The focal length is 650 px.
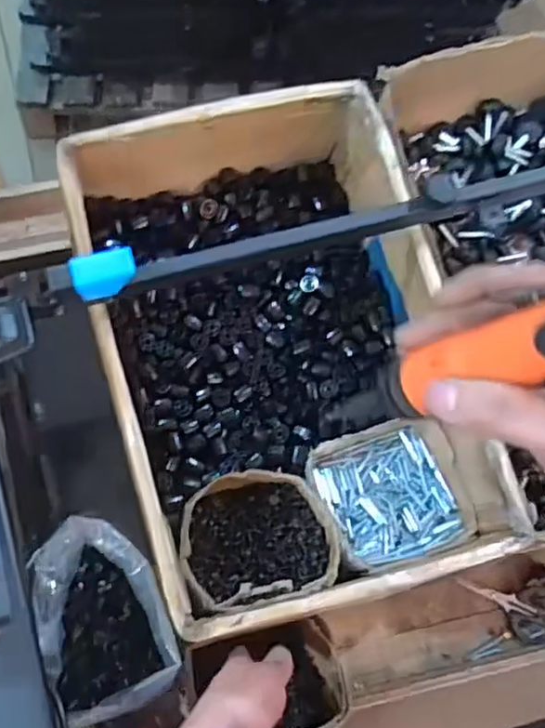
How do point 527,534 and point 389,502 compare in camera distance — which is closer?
point 527,534

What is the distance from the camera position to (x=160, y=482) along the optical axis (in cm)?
70.3

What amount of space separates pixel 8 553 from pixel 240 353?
1.227 feet

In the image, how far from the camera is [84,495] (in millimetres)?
1081

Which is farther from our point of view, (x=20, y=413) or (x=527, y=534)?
(x=20, y=413)

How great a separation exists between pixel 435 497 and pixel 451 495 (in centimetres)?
1.7

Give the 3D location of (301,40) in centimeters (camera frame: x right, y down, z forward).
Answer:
(5.4, -70.9, 157.4)

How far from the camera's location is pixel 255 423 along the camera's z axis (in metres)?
0.77

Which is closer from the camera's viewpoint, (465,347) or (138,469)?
(465,347)

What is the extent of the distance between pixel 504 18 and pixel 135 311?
4.023 ft

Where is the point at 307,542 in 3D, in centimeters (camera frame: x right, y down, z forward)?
(3.7, 19.5, 69.2)

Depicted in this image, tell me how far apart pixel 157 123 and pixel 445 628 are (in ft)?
2.18

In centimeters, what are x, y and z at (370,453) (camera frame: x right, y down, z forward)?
(11.1, 10.6, 75.9)

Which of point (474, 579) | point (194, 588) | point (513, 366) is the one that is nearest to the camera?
point (513, 366)

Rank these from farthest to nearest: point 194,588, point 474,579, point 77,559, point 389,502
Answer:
1. point 474,579
2. point 389,502
3. point 194,588
4. point 77,559

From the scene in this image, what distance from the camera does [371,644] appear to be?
2.497ft

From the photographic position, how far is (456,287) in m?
0.36

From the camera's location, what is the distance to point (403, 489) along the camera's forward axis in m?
0.75

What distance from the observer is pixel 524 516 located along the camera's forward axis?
2.008 ft

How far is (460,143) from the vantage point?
0.93 metres

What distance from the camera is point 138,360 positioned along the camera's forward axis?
2.469 ft

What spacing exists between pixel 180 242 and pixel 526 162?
474 mm

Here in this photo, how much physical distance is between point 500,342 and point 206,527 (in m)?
0.46
